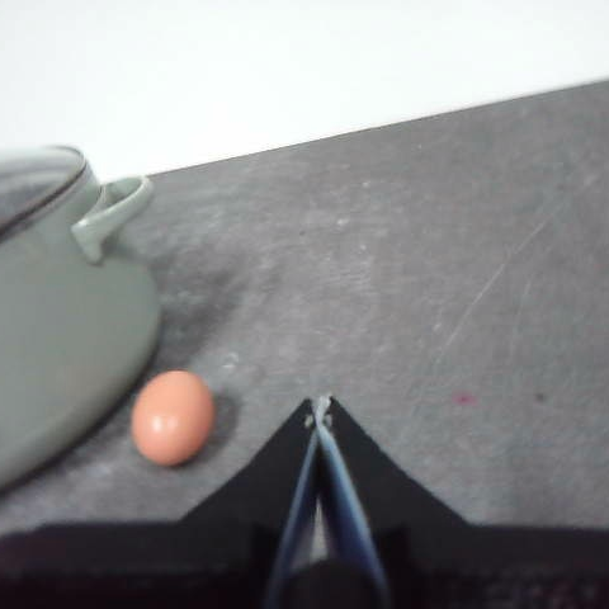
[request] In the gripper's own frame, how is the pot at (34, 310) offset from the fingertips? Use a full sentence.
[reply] It's 0.149 m left, 0.040 m down and 0.164 m forward in the gripper's frame.
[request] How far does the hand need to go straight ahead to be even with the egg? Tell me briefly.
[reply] Still 0.145 m.
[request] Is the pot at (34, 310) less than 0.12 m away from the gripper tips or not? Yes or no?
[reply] No.
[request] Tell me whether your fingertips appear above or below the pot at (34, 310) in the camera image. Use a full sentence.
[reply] The fingertips appear below the pot at (34, 310) in the camera image.
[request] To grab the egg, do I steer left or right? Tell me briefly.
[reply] I'd say left.
